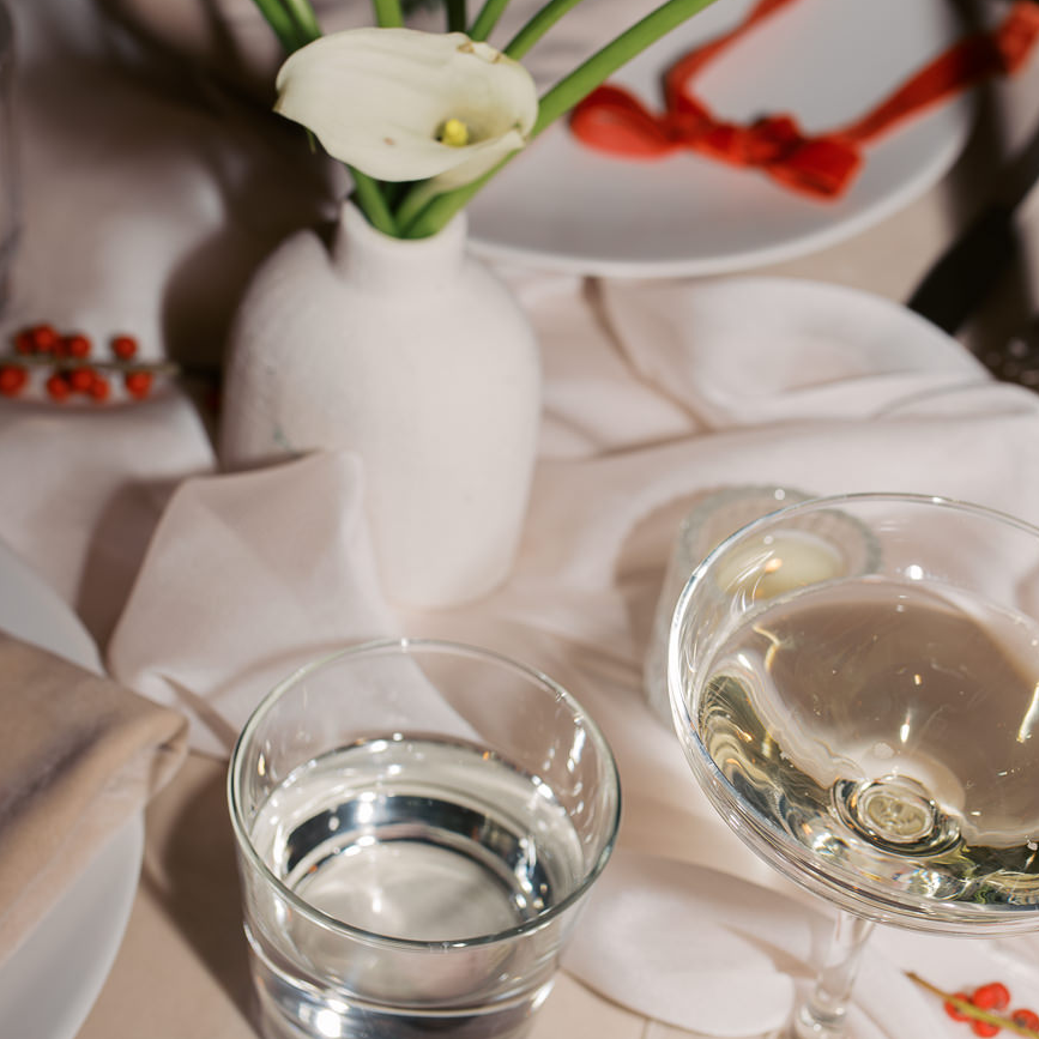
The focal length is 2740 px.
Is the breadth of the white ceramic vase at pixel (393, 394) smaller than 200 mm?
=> Yes.
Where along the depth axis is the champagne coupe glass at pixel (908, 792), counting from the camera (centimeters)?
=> The depth is 54.7 cm.
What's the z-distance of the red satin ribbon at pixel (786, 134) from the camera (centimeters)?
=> It's roughly 77.2 cm from the lens.
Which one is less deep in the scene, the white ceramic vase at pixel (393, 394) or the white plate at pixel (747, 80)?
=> It looks like the white ceramic vase is nearer.
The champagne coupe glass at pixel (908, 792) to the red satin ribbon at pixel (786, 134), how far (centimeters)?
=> Around 27.7 cm.
